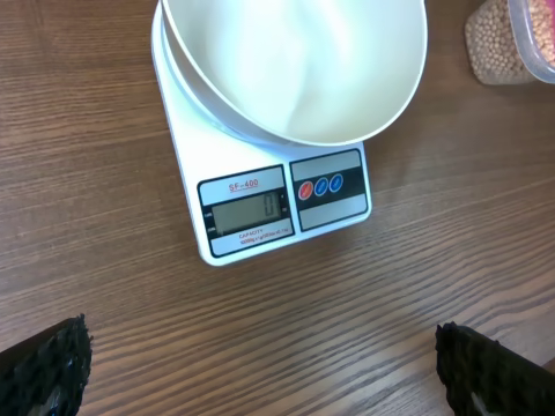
(1) What depth does the camera see the scale seen at (275, 194) at?
(A) 49.1 centimeters
(B) 27.8 centimeters
Solution: B
(2) what sideways move puts the gripper in line with the scale seen at (275, 194), in centimetres?
Solution: right 0.2 centimeters
